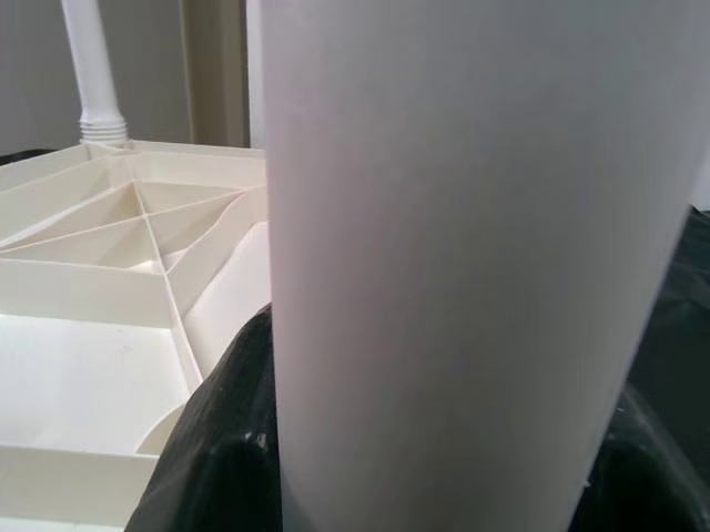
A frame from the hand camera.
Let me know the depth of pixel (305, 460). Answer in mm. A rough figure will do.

about 57 millimeters

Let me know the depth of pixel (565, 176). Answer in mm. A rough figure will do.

about 44 millimeters

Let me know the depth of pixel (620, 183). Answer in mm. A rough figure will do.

about 46 millimeters

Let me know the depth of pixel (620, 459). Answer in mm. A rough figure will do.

about 59 millimeters

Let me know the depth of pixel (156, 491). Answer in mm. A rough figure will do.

about 55 millimeters

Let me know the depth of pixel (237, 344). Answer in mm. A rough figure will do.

about 69 millimeters

